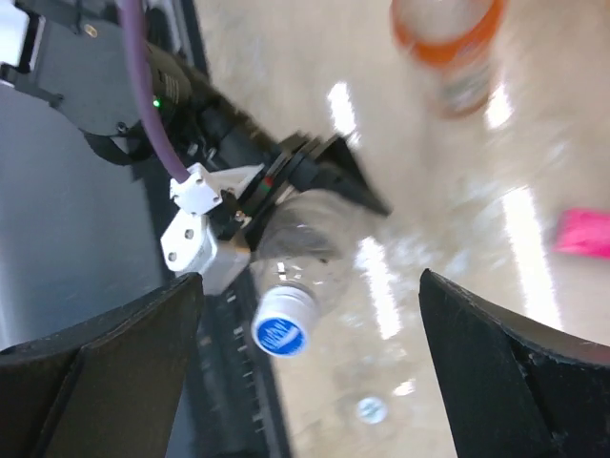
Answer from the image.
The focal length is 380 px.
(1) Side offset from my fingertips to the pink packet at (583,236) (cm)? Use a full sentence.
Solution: The lateral shift required before the jaws line up with the pink packet at (583,236) is 22.4 centimeters to the right.
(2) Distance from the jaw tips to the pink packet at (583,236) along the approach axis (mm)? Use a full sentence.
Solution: Moving straight along its axis, the tool tip reaches the level of the pink packet at (583,236) after 113 millimeters.
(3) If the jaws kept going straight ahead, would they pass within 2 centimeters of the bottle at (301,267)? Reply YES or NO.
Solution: NO
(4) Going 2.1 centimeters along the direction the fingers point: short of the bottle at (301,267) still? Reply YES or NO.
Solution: YES
